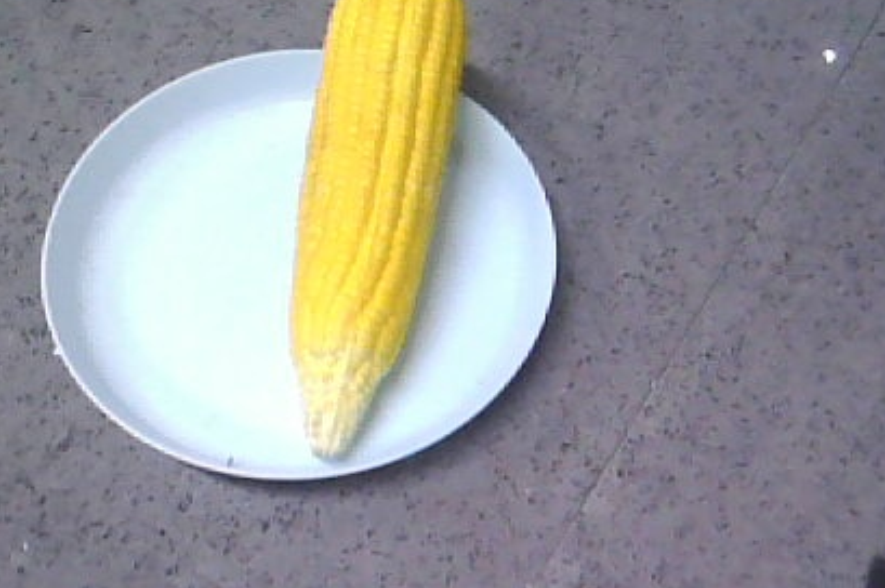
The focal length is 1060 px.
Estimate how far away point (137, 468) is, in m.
0.373
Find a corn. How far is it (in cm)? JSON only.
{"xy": [397, 27], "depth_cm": 38.1}
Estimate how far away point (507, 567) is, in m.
0.365
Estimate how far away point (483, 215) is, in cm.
41.9
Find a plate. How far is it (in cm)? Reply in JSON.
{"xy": [172, 223], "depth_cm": 41.3}
